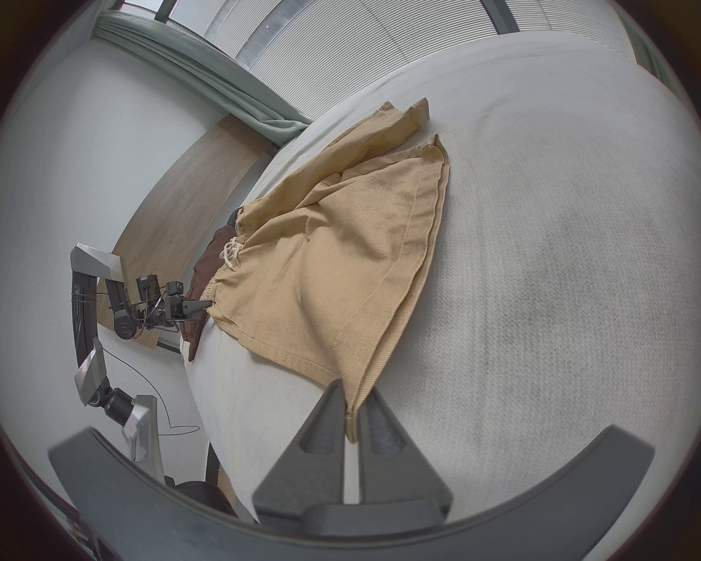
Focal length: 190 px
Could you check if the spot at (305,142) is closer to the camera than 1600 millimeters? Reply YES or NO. YES
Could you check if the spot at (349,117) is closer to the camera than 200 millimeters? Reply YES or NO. NO
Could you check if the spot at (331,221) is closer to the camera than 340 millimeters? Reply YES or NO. YES
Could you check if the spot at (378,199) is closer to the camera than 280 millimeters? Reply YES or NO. YES
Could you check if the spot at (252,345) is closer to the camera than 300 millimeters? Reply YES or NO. YES
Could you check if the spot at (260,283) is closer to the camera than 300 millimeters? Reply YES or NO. YES
